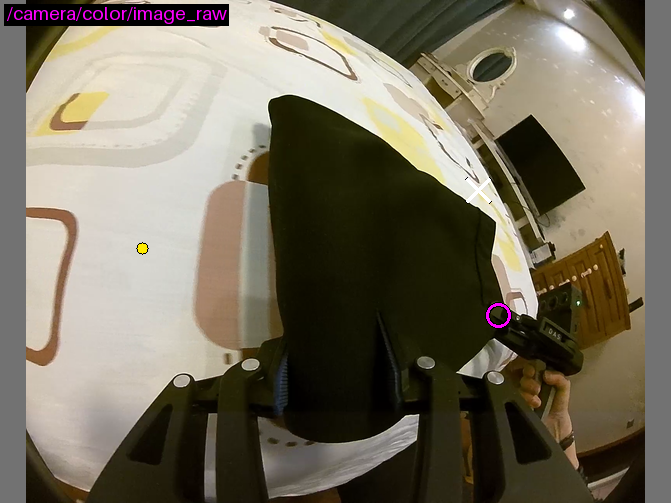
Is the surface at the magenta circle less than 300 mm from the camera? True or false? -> True.
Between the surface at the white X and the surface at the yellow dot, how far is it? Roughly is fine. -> Around 742 mm.
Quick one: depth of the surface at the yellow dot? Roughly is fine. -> Around 103 mm.
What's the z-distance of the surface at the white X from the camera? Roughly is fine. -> Around 588 mm.
